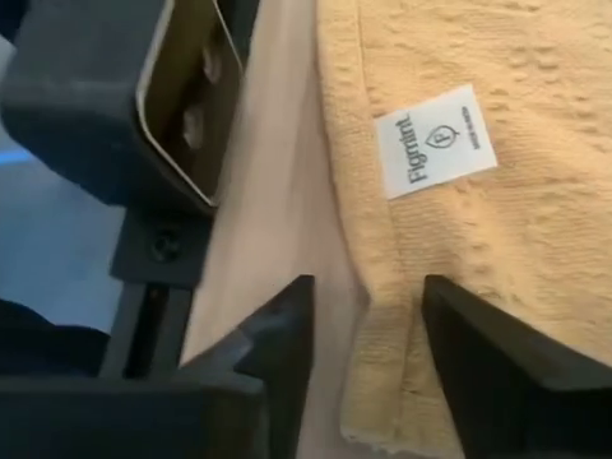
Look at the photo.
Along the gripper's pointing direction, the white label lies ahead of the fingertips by 0.03 meters.
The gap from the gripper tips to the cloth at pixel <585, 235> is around 0.06 meters.
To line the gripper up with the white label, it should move 0.02 meters right and 0.04 meters up.
